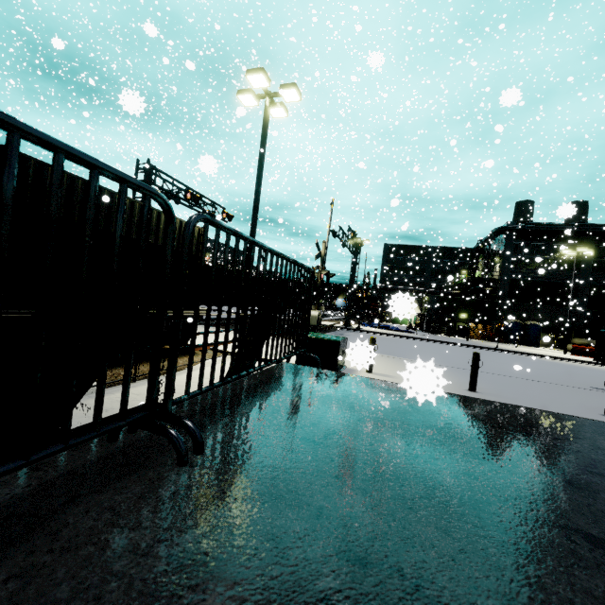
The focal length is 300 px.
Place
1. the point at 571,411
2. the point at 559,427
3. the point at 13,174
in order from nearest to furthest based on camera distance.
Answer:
the point at 13,174 < the point at 559,427 < the point at 571,411

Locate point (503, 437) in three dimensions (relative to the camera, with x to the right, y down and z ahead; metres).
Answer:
(1.17, 0.78, 1.76)

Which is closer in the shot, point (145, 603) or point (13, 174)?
point (145, 603)

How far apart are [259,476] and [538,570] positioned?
0.85 meters

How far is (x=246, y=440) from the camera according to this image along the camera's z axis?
136cm

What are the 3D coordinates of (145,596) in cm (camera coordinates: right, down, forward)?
(-33, 62, 63)

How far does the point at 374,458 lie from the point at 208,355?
9.68 metres

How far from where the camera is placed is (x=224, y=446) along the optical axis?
4.21 feet

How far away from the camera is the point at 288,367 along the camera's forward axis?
293 cm

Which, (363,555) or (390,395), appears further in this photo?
(390,395)

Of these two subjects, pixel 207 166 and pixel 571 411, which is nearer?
pixel 207 166

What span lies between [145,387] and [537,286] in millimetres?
44200

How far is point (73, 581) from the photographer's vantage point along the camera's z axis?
65 cm

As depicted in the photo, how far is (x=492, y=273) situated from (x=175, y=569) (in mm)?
49788

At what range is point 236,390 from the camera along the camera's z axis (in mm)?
2039

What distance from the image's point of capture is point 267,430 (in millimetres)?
1487

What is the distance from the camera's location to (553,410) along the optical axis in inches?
313

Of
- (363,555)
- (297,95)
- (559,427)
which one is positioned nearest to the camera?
(363,555)

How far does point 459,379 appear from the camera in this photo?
35.0 ft

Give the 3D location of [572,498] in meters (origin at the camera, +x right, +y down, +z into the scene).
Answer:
(1.07, 0.78, 1.20)

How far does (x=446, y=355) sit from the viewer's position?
19.1 metres

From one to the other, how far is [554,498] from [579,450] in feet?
2.54

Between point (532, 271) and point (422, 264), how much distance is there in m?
20.3
